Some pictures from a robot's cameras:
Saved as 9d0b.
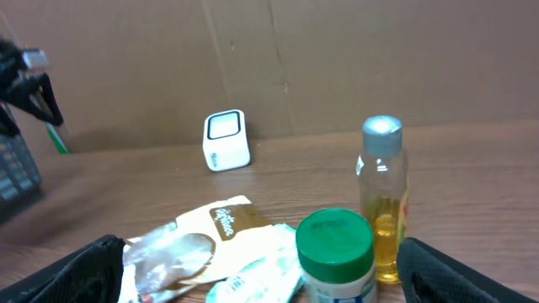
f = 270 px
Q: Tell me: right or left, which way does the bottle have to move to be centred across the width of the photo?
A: left
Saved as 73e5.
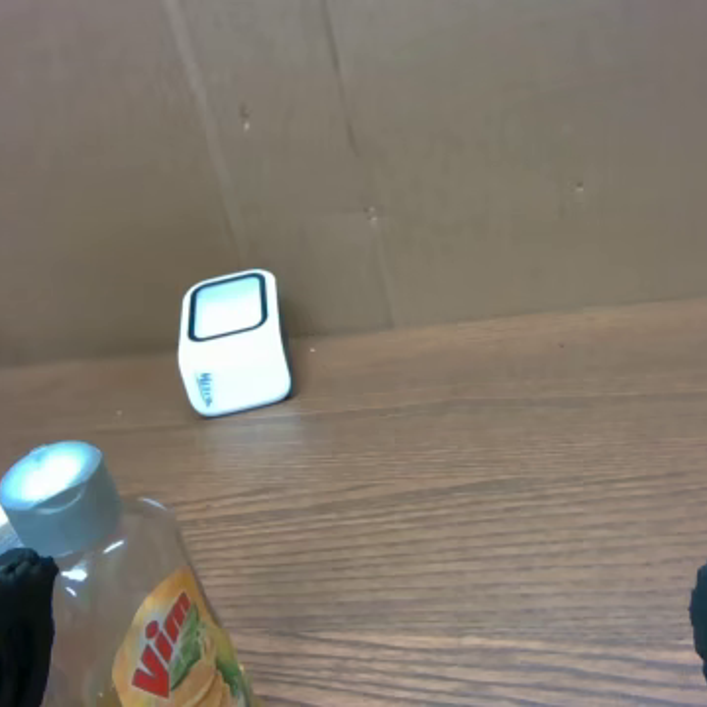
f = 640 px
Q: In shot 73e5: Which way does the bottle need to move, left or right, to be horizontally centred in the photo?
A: right
